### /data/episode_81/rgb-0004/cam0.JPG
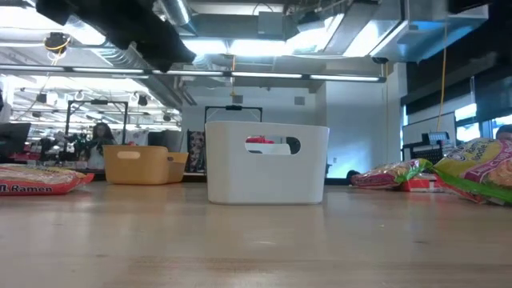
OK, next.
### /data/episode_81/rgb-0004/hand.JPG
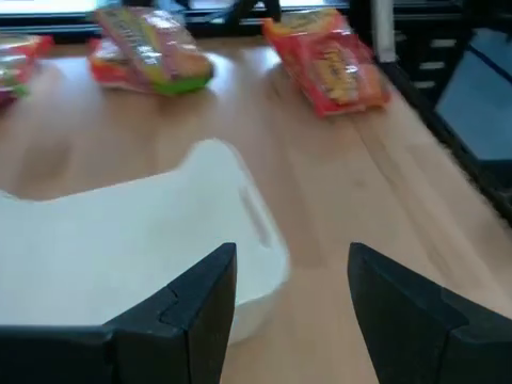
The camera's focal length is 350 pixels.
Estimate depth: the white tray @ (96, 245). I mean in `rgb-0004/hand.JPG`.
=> Somewhere near 299 mm.
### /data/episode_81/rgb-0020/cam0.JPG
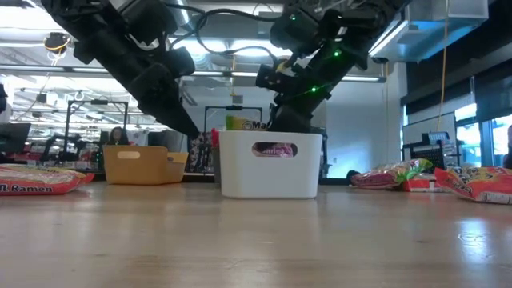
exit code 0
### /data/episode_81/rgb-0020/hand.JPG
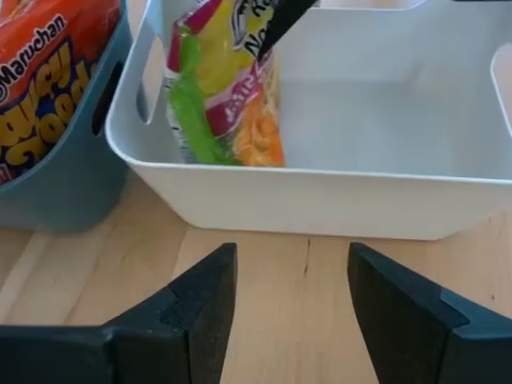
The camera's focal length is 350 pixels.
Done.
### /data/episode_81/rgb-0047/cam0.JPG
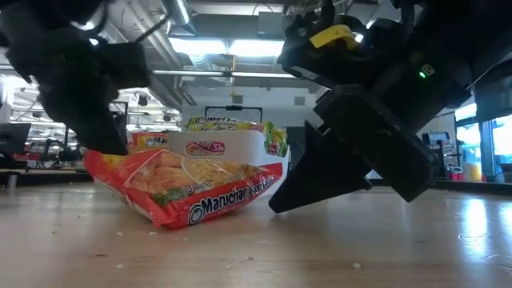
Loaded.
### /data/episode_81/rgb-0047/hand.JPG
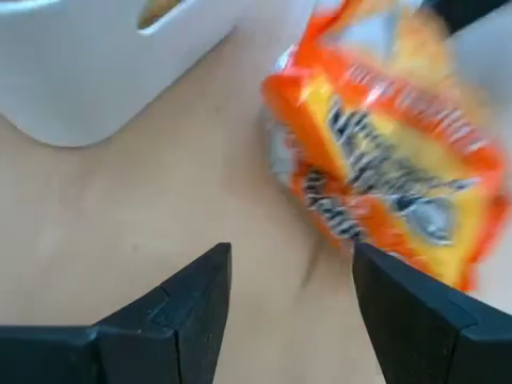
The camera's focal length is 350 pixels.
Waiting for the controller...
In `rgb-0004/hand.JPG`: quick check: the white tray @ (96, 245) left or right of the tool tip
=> left
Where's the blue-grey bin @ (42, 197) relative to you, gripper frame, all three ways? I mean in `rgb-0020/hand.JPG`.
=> Go 110 mm to the left, 1 mm up and 51 mm forward.
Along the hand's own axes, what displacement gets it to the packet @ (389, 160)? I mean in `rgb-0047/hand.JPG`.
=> That's 42 mm to the right, 22 mm up and 38 mm forward.
